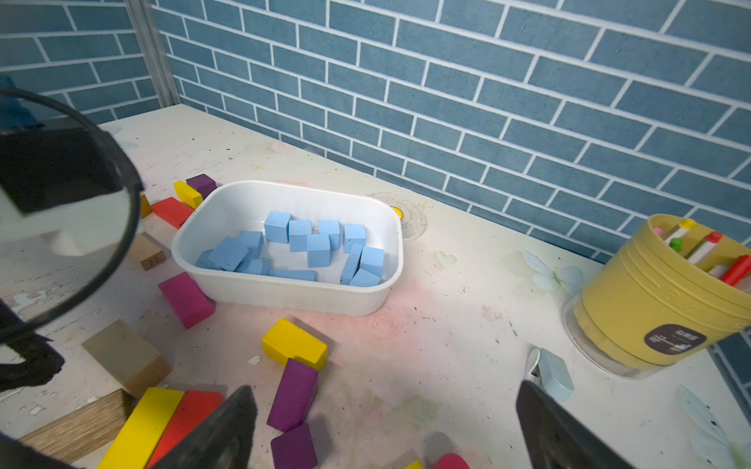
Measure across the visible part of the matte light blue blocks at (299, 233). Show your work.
True span ≈ 4.2 cm
Edges: (299, 220), (299, 251)
Span in pixels = 251 - 220 = 31 px
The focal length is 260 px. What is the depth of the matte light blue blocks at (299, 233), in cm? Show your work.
Depth = focal length * true span / span in pixels = 260 * 4.2 / 31 = 35.2 cm
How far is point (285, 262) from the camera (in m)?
0.364
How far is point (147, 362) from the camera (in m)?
0.225
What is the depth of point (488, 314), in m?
0.368
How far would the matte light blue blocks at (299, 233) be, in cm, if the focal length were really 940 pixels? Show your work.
Depth = focal length * true span / span in pixels = 940 * 4.2 / 31 = 127.4 cm
